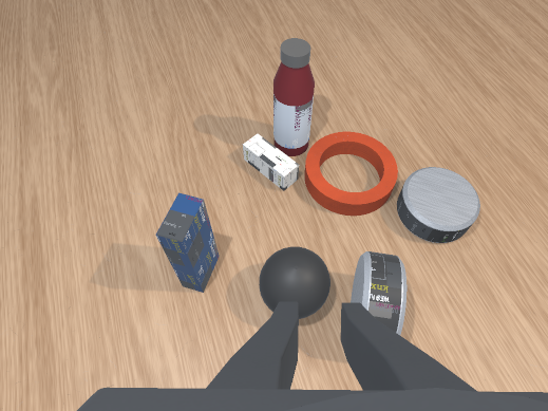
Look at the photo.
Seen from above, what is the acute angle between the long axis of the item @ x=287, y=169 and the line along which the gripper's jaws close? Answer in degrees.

~42°

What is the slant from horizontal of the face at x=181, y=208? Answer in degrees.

~0°

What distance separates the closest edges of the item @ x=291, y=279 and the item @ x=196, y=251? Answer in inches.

~2.1 inches

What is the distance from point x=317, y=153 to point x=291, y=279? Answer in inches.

~7.2 inches

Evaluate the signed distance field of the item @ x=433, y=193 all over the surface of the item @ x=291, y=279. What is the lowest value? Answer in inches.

~4.5 inches

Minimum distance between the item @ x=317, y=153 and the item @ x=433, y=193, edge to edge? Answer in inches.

~0.4 inches

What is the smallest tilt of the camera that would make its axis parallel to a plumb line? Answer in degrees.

~33°

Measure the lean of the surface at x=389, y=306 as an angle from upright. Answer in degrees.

~64°

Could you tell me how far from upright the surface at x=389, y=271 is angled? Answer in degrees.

~74°

